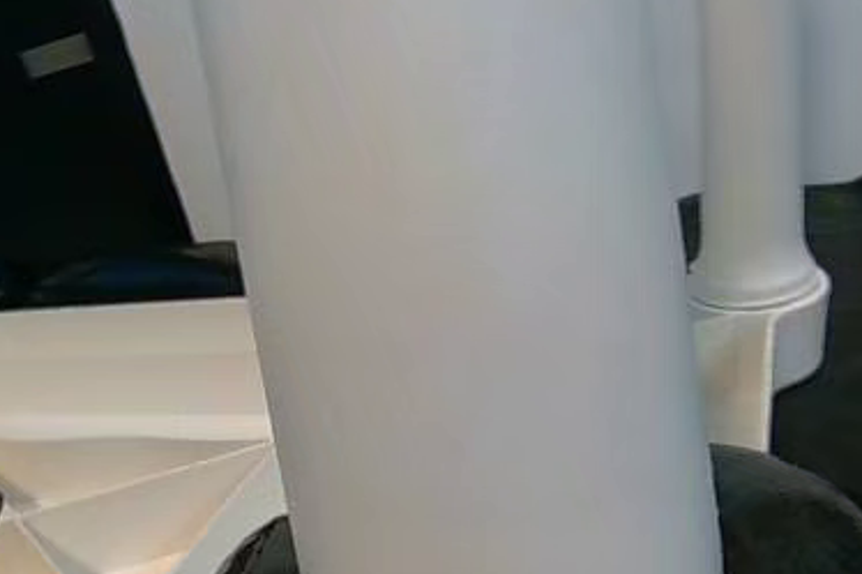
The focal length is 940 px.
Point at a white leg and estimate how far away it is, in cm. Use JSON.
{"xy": [425, 42], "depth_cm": 5.7}
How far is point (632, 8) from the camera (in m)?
0.06
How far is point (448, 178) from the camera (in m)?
0.06
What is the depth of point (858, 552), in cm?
6.5
